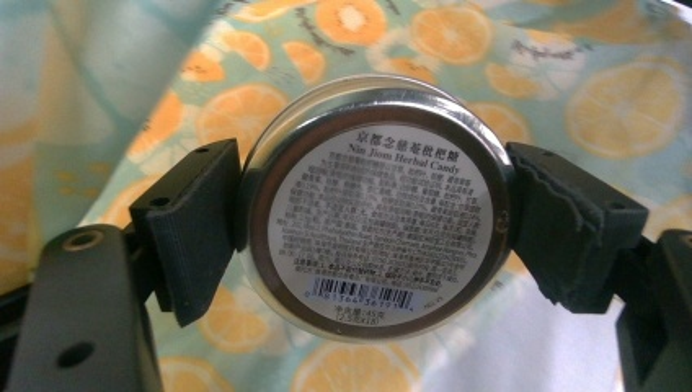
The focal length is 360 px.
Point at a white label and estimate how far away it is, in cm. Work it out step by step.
Pixel: (381, 214)
Edges: (268, 225), (492, 225)
Span in the image = 492 - 268 = 224 px
Actual span: about 5.8 cm
Distance from the camera = focal length * actual span / span in the image = 360 * 5.8 / 224 = 9.3 cm
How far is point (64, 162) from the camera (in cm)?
15.9
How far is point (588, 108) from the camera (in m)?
0.196
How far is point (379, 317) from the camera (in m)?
0.101
